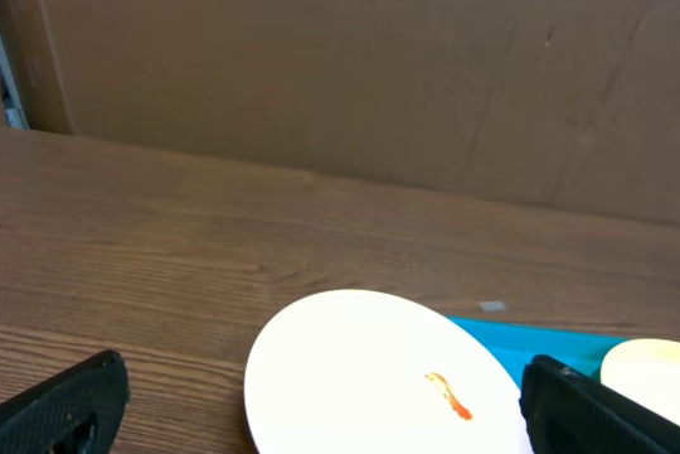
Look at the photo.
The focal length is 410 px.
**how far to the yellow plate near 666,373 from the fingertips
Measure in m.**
0.383 m

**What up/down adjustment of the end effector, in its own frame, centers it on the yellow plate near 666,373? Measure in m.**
0.184 m down

